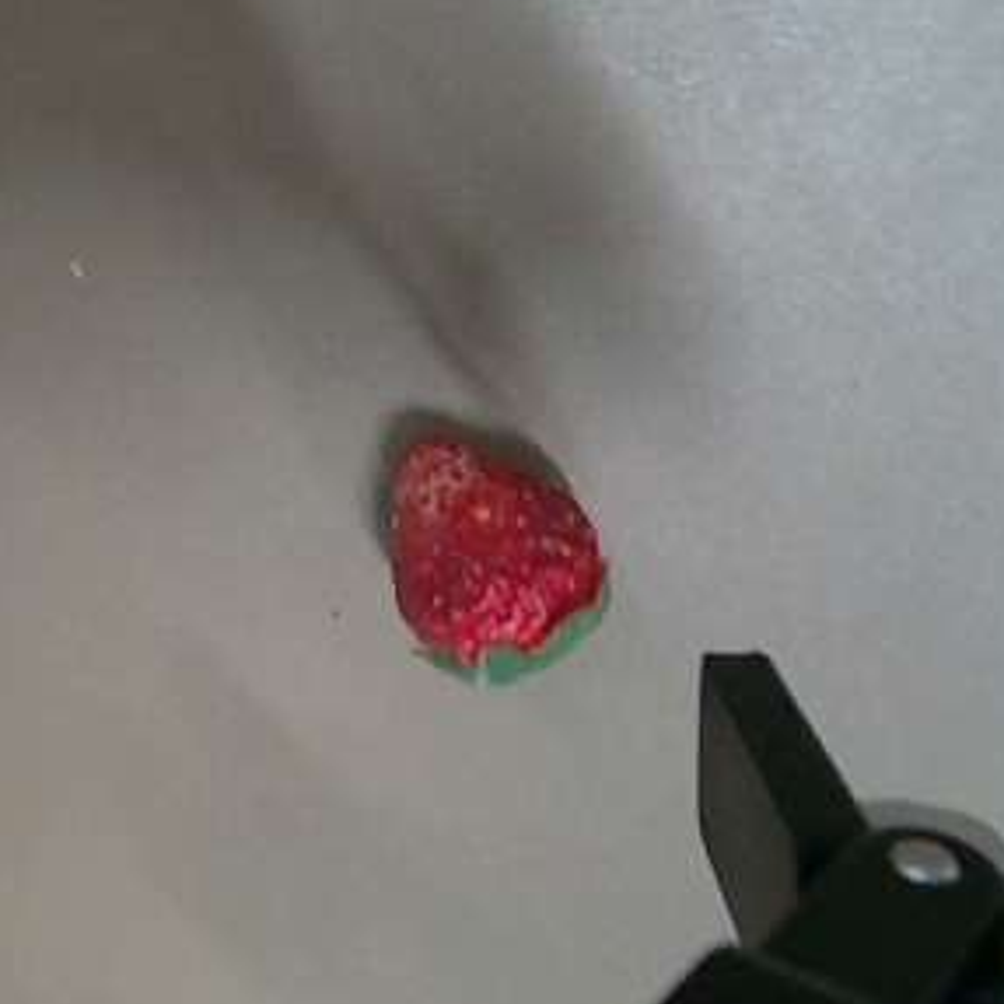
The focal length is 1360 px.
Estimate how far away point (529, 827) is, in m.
0.229
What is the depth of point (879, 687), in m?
0.216
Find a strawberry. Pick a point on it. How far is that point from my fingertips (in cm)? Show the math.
Where the fingertips would meet: pixel (297, 830), depth ≈ 16.4 cm
Strawberry: pixel (498, 557), depth ≈ 19.6 cm
Forward = object depth − fingertip depth = 19.6 − 16.4 = 3.2 cm
Right of the fingertips ≈ 2.7 cm
Down from the fingertips ≈ -2.8 cm
Total distance = √(forward² + right² + down²) = √(3.2² + 2.7² + (-2.8)²) = 5.0 cm
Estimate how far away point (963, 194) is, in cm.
18.8
